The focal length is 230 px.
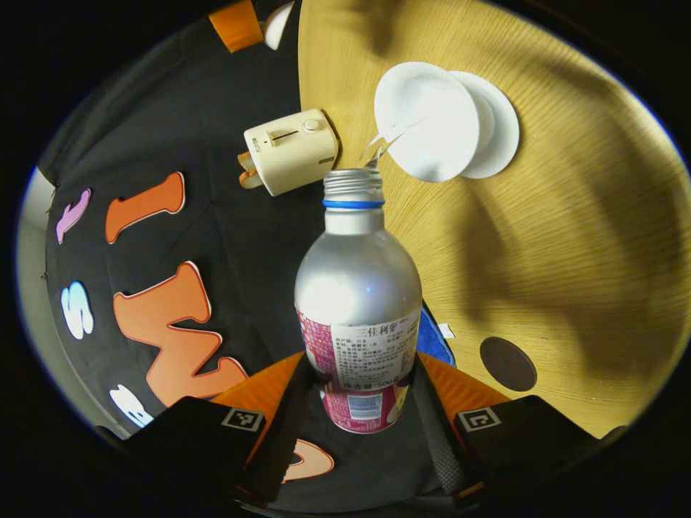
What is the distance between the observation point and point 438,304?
30.5cm

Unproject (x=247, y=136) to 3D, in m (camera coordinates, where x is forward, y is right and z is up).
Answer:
(0.331, -0.178, 0.248)

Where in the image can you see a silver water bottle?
[358,288]

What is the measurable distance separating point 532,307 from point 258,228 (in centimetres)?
54.5

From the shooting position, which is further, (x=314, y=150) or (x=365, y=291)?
(x=314, y=150)

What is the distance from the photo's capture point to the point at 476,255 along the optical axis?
0.20 m

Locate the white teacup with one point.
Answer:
(425, 129)

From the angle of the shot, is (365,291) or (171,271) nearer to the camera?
(365,291)

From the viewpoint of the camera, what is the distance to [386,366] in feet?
0.31

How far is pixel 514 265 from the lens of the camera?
6.21 inches

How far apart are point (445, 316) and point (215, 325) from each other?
0.45 metres

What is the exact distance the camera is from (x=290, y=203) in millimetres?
538

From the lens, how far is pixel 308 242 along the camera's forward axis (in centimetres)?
56.0

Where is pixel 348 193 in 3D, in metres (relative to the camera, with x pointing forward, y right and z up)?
(0.089, 0.001, 0.030)

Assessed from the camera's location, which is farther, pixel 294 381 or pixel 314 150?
pixel 314 150

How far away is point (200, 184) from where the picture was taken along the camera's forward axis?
0.46 meters

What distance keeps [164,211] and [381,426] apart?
2.111 ft

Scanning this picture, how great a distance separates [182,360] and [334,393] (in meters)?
0.47

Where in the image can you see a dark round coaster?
(508, 363)

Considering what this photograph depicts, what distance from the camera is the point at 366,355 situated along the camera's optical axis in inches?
3.60
